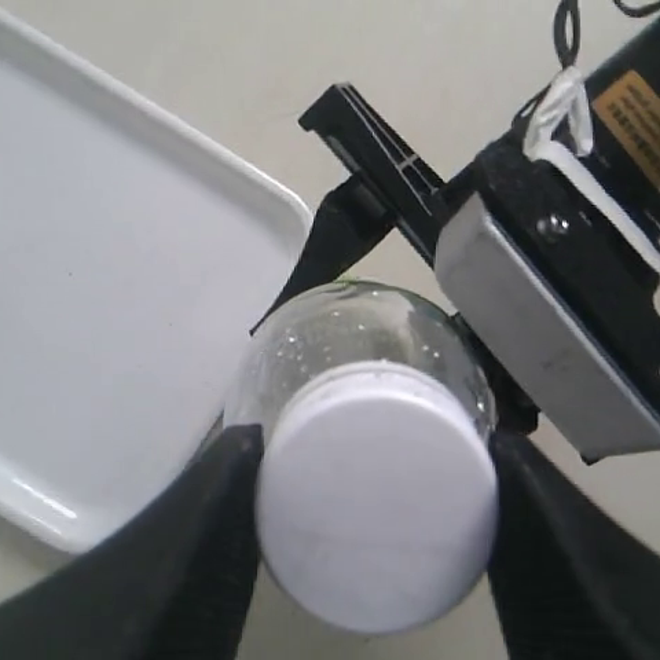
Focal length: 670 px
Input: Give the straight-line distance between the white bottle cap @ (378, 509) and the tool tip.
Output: 2.1 centimetres.
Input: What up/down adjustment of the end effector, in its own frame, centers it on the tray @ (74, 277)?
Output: Down 3.3 centimetres.
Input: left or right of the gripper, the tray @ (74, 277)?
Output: Left.
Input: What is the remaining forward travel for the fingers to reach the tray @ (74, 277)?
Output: 20.9 centimetres.
